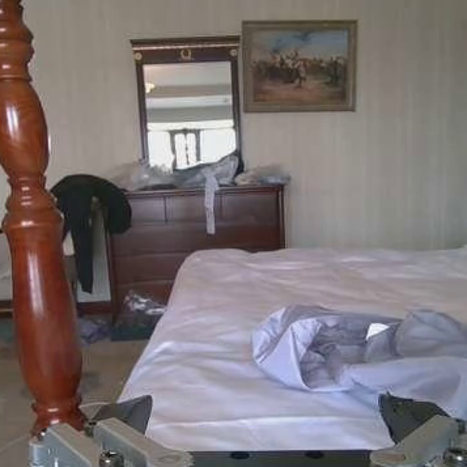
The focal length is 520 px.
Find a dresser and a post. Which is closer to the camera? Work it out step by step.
Dresser: at (148, 254), depth ≈ 337.3 cm
Post: at (43, 314), depth ≈ 78.4 cm
Compare the depths: 78.4 < 337.3
Closer: post
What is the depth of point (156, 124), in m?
3.64
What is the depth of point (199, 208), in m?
3.33
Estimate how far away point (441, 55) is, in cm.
371.3
